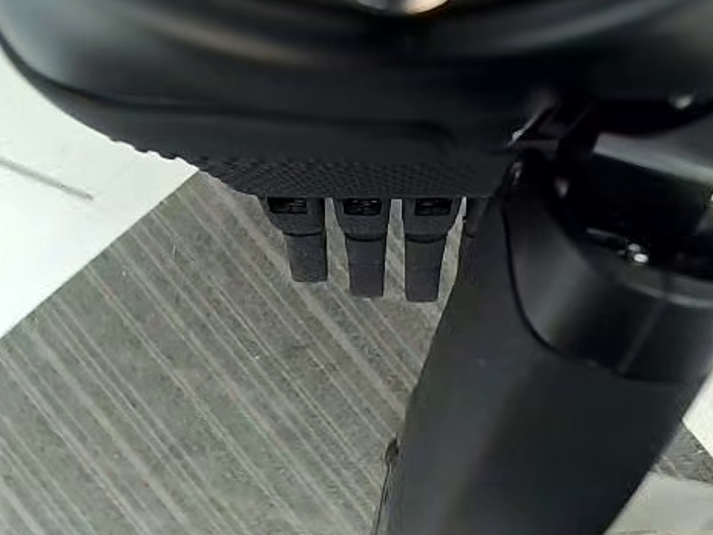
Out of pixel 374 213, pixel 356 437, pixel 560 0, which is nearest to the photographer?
pixel 560 0

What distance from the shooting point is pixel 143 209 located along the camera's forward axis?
615mm

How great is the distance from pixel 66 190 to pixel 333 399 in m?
0.364

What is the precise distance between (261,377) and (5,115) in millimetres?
359

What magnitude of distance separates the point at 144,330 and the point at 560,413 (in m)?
0.620

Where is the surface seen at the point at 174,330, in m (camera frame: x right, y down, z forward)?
(-0.226, 0.079, 0.604)

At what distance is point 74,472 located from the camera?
23.99 inches

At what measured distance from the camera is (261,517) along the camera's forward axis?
0.583m

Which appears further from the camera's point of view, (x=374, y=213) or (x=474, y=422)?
(x=374, y=213)

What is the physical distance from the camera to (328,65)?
0.169ft

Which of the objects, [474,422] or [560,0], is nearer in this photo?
[560,0]

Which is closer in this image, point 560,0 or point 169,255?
point 560,0

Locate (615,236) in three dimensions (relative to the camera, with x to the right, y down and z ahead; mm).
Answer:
(34, -4, 58)

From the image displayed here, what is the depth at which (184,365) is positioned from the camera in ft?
1.968

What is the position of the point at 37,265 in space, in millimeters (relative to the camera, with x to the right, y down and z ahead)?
(-364, -1, 573)

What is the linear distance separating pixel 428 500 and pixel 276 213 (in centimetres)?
7.9

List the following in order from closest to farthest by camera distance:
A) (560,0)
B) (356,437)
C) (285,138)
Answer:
(560,0), (285,138), (356,437)

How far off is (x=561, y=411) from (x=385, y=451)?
0.551 metres

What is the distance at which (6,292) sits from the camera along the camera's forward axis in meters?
0.576

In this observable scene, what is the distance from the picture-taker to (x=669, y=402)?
0.060 meters

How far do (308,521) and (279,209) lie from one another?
1.849 ft

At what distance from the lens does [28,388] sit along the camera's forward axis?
2.041 ft

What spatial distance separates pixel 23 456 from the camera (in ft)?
2.032
